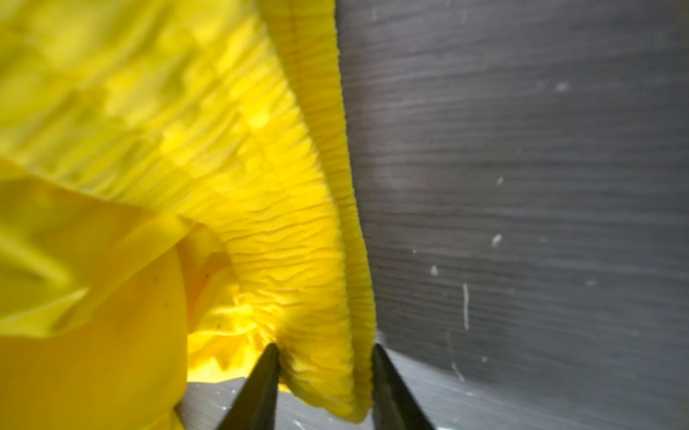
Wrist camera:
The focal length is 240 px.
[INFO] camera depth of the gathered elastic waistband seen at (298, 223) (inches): 3.2
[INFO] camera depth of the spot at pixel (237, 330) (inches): 4.3
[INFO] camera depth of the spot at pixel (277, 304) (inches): 3.6
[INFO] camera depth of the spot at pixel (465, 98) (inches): 2.7
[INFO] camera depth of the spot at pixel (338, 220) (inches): 3.3
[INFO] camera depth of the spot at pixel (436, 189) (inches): 3.1
